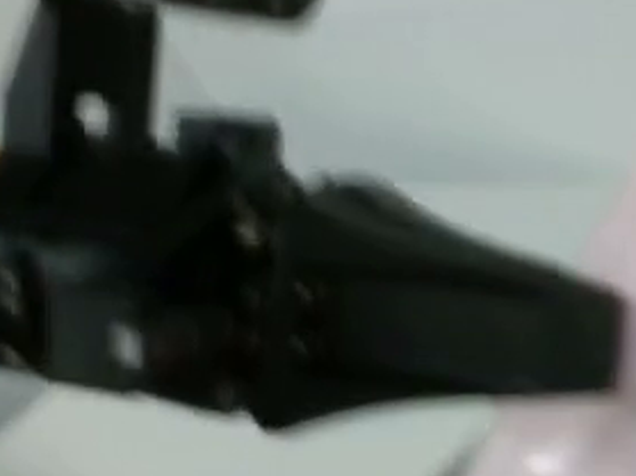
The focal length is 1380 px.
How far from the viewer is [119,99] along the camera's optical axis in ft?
1.072

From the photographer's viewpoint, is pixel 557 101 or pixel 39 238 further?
pixel 557 101

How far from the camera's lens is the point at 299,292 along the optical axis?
286mm

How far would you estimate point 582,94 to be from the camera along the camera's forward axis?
3.199 feet

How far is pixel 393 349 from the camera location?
0.284m

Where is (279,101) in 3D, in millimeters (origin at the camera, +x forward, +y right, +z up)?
(1363, -38, 132)

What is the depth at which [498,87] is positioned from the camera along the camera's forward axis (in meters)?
1.052

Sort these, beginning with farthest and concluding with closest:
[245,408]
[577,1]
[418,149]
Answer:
[418,149]
[577,1]
[245,408]

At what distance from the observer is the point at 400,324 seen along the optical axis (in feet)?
0.927

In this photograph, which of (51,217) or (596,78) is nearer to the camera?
(51,217)

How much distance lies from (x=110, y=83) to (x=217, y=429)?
0.788m

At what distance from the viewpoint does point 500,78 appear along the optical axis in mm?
1041

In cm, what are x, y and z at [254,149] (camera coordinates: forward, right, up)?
(30.8, -1.4, 1.9)

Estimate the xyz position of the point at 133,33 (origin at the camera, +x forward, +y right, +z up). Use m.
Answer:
(0.326, -0.043, 0.047)

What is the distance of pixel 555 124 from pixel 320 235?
76.9 centimetres

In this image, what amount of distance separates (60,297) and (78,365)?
15 millimetres

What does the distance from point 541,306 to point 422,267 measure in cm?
2.5

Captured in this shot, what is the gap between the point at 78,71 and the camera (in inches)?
12.56

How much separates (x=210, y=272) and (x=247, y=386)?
2.5cm

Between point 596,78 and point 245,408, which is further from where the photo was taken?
point 596,78

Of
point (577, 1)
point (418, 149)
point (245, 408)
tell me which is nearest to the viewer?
point (245, 408)

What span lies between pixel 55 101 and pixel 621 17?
24.64 inches

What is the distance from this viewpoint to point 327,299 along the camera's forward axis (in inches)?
11.25
